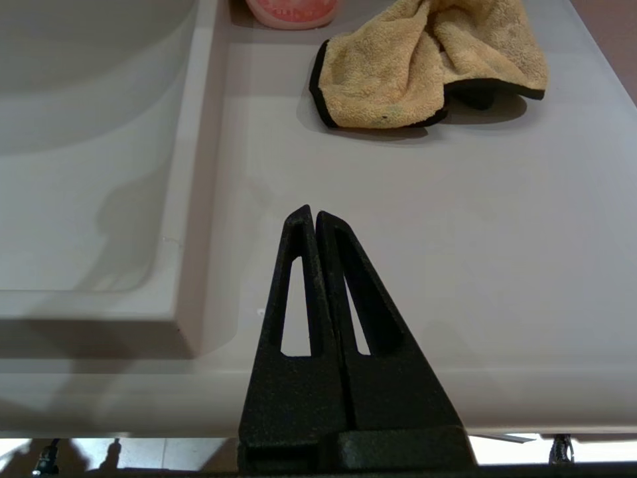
Query: Is distance camera to point (497,197) smaller than 20 centimetres?
Result: no
Query: Which of the counter at (491,252) and point (614,52) is at the front, depth-wise?
Result: the counter at (491,252)
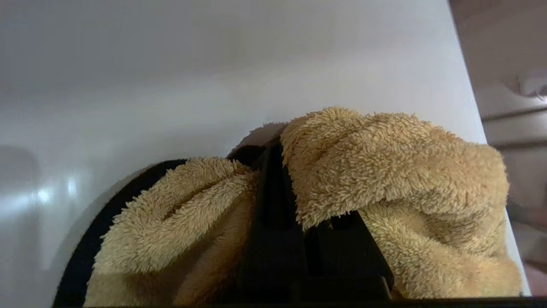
Query: Is distance camera to point (142,185) smaller than 7 centimetres?
Result: no
Query: Which of point (229,169) and point (275,127) is at the front, depth-wise?
Result: point (229,169)
